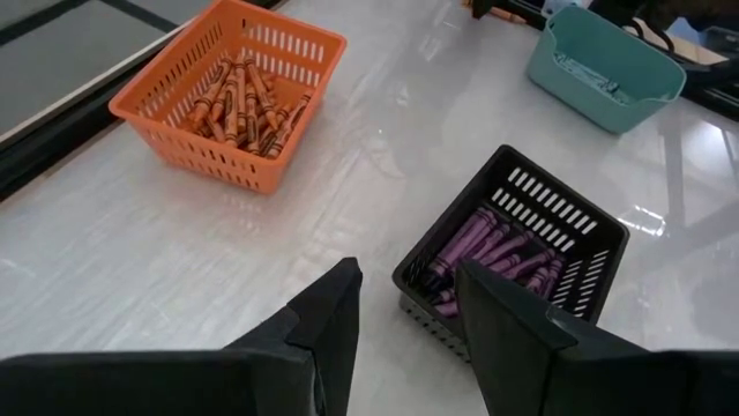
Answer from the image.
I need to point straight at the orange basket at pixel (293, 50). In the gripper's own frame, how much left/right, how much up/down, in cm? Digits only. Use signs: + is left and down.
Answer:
[8.2, -7.7]
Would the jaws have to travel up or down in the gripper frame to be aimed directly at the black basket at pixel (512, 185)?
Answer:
down
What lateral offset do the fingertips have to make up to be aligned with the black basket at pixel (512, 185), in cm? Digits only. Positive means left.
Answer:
-10.4
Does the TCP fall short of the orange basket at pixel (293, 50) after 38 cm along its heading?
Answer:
No.
